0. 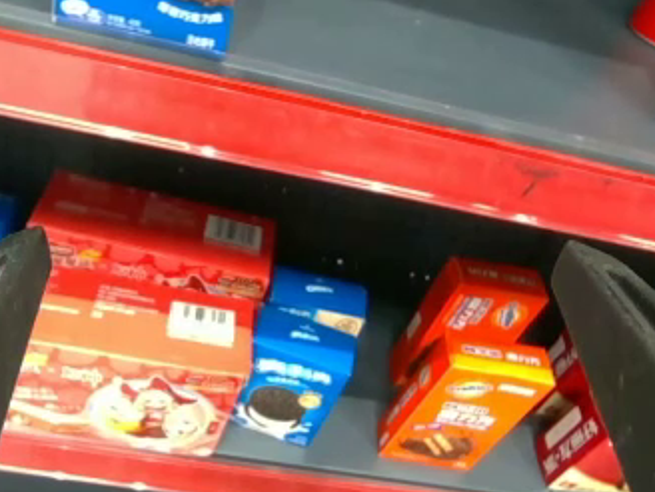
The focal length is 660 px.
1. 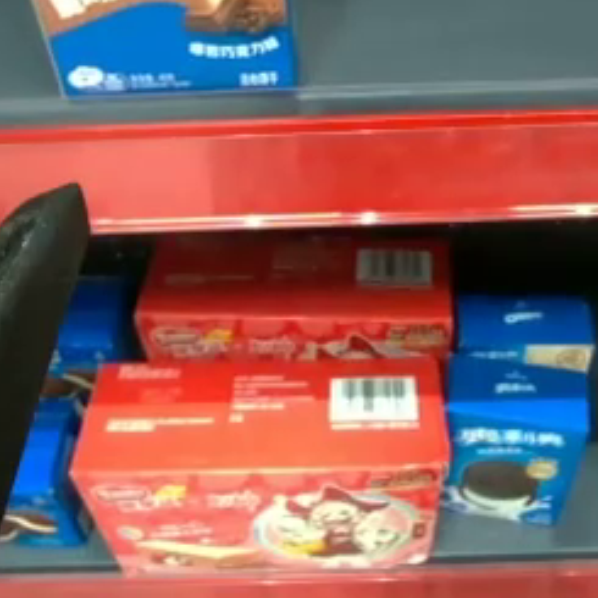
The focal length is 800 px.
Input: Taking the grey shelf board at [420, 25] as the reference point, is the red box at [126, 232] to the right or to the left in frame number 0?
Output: left
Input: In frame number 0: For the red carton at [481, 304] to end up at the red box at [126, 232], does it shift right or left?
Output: left
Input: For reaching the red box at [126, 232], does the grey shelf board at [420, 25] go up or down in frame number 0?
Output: down
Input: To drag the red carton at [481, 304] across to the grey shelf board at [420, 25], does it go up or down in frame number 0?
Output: up
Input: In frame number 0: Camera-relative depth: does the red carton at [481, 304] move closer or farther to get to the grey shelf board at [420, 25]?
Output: closer
